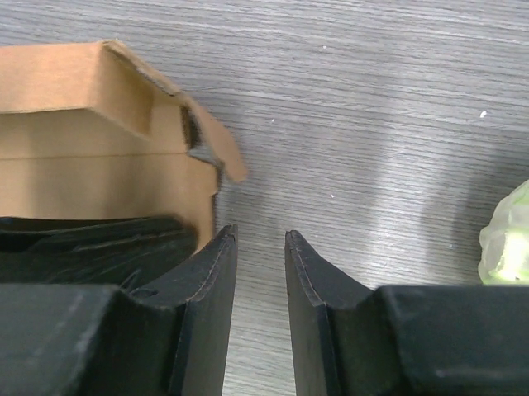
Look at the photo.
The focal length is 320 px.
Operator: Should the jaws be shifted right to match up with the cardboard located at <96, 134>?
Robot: no
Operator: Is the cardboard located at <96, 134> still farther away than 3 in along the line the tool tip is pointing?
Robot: no
